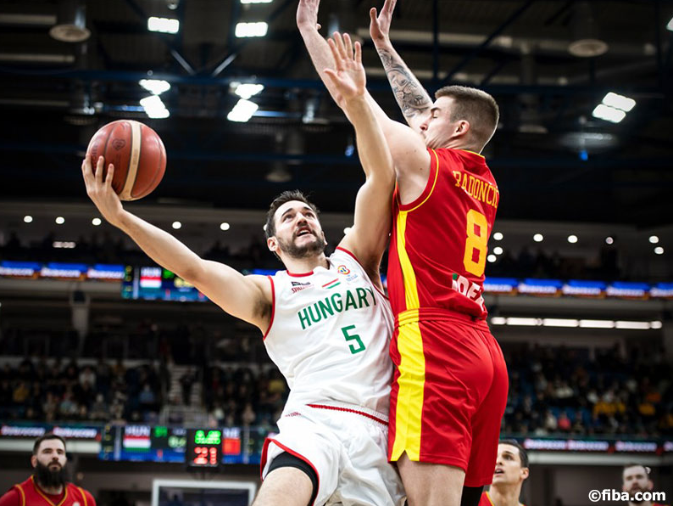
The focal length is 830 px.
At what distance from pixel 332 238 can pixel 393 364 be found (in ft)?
78.9

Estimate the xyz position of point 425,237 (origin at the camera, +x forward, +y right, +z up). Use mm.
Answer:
(3758, 405, 71)

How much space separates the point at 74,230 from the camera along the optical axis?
2850 centimetres

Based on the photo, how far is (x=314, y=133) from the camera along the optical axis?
25500 millimetres

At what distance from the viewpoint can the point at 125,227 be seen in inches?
143

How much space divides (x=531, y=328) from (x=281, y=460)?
28711 mm

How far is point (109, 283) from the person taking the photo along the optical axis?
26.0 meters

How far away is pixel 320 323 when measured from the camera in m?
4.00

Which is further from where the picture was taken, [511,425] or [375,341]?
[511,425]

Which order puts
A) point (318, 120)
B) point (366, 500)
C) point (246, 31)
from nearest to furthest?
1. point (366, 500)
2. point (246, 31)
3. point (318, 120)

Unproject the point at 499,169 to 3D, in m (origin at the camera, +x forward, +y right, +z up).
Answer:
(26.31, 5.17, 2.65)

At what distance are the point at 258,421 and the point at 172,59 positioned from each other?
9567 millimetres

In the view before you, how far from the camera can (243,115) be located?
17656 mm

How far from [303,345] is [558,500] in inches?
871

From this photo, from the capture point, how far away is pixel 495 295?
2673 cm

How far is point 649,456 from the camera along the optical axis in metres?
22.1

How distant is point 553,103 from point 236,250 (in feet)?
45.0

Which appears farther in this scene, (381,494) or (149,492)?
(149,492)

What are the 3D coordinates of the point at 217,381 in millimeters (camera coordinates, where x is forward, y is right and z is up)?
(23969, -3438, -3707)

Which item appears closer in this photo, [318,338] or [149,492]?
[318,338]

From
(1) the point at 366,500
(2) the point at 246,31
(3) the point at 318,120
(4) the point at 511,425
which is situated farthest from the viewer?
(4) the point at 511,425

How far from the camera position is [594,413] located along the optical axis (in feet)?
80.6

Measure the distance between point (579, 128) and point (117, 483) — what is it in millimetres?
16203
